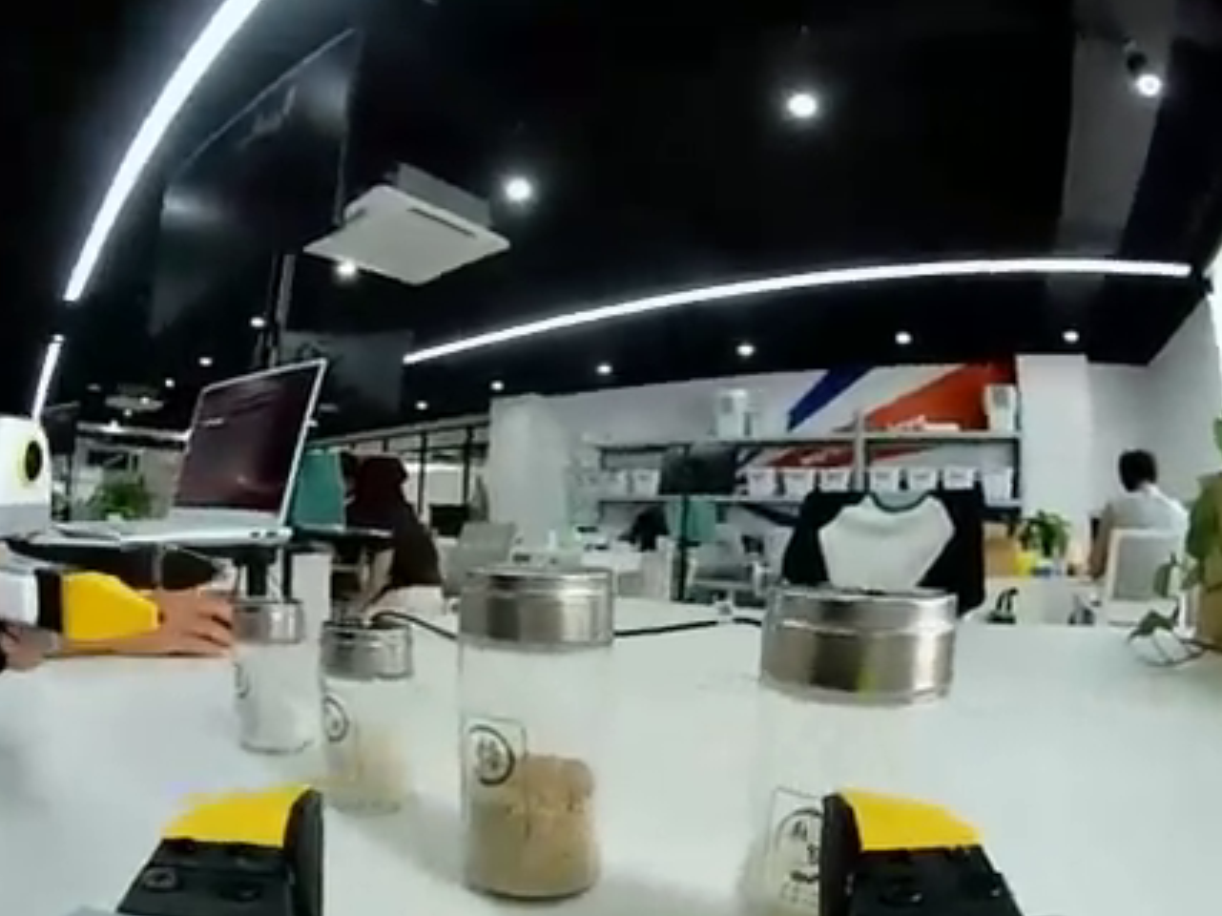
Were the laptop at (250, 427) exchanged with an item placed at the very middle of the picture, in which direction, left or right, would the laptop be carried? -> Right
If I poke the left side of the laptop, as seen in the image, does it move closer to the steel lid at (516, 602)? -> Yes
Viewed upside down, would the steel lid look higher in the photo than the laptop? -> Yes
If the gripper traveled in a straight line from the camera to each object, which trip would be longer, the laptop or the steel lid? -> The laptop
